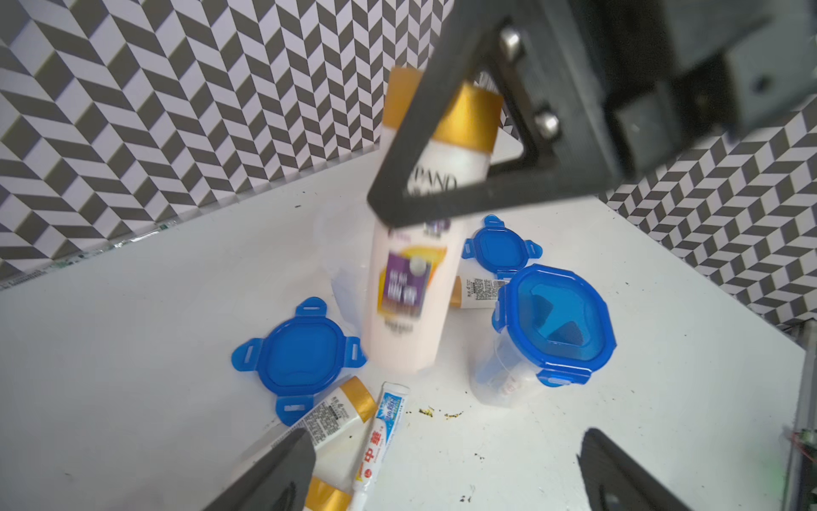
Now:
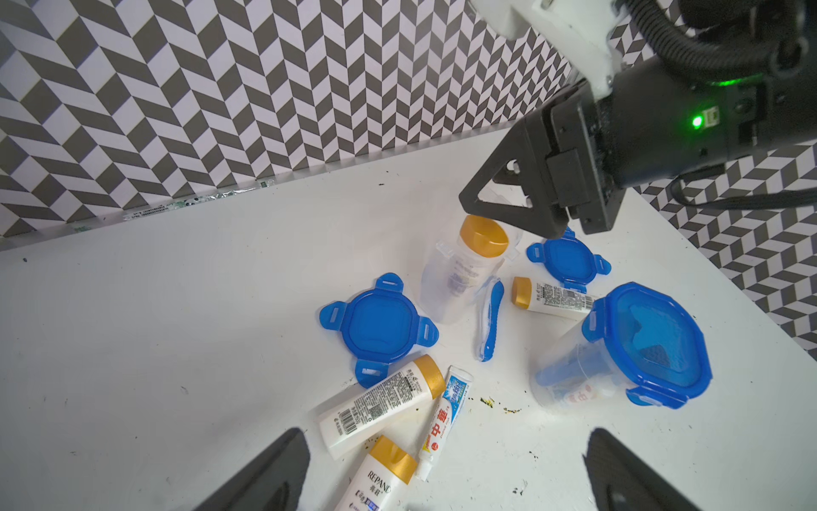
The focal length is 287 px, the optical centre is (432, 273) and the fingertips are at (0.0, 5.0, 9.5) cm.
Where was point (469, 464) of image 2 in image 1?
[411, 482]
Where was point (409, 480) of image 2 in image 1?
out of view
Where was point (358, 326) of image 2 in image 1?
[277, 361]
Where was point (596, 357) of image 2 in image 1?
[508, 346]
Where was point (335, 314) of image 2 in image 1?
[250, 352]
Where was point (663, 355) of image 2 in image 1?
[575, 331]
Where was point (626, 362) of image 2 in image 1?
[527, 347]
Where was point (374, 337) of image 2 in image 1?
[296, 370]
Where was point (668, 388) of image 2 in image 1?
[570, 365]
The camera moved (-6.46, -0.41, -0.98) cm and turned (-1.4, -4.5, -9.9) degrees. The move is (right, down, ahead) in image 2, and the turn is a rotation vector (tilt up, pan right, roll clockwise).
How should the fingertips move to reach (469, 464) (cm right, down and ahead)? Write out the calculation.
Match in image 1: (411, 482)
Lens distortion: small
Without the rotation = (411, 482) rotated by (1.4, 4.5, 9.9) degrees = (399, 465)
Parallax in x = 399 - 469 = -70 px
Pixels from centre = 399 - 432 = -33 px
Depth = (focal length * move right - pixels from centre * move ahead) / parallax = (287 * (-6.46) - (-33) * (-0.98)) / (-70) = (-1854.02 - 32.34) / (-70) = -1886.36 / (-70) = 26.9 cm
Right of the camera: about 3.3 cm
Down from the camera: about 16.7 cm
Offset = (right, down, depth) - fingertips = (3.3, 16.7, 26.9) - (0.0, 5.0, 9.5) = (3.3, 11.7, 17.4) cm
Would the fingertips close on that exact spot? no
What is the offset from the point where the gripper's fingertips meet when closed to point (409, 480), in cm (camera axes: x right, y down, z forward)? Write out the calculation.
Match in image 1: out of view, so can't triangulate
Depth by eye: about 25.2 cm
Right of the camera: about -2.2 cm
Down from the camera: about 17.1 cm
Offset = (right, down, depth) - fingertips = (-2.2, 17.1, 25.2) - (0.0, 5.0, 9.5) = (-2.2, 12.1, 15.7) cm
Would the fingertips close on that exact spot? no
